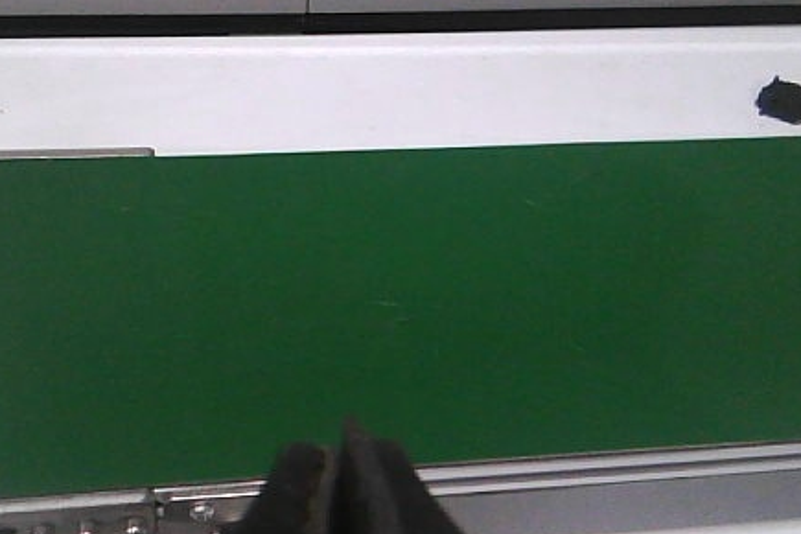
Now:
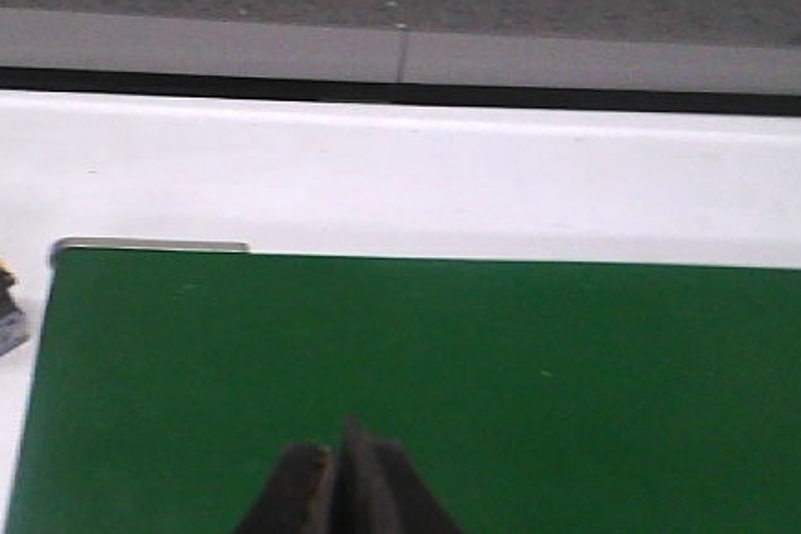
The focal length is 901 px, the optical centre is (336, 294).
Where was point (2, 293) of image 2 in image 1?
out of view
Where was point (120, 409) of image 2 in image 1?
[31, 305]
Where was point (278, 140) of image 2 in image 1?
[190, 73]
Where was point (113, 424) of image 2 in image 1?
[24, 319]
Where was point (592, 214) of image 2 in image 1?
[500, 125]
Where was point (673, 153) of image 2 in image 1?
[576, 66]
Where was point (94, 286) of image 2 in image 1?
[2, 197]
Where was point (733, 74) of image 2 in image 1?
out of view
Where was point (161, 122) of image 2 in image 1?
[70, 62]
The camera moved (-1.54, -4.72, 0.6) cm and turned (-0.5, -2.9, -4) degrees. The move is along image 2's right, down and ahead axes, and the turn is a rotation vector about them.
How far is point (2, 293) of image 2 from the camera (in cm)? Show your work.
Match in image 1: out of view, so can't triangulate
Depth ≈ 38.5 cm
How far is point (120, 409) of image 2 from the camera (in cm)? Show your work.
Match in image 1: (31, 305)
Lens distortion: small
With the camera's turn undone = (31, 305) rotated by (0.5, 2.9, 4) degrees = (81, 278)
Shift in y = 278 - 409 = -131 px
Pixels from centre = 278 - 294 = -16 px
Depth = (focal length × move down - pixels from centre × move ahead) / shift = (901 × (-4.72) - (-16) × 0.6) / (-131) = (-4252.72 - (-9.6)) / (-131) = -4243.12 / (-131) = 32.4 cm
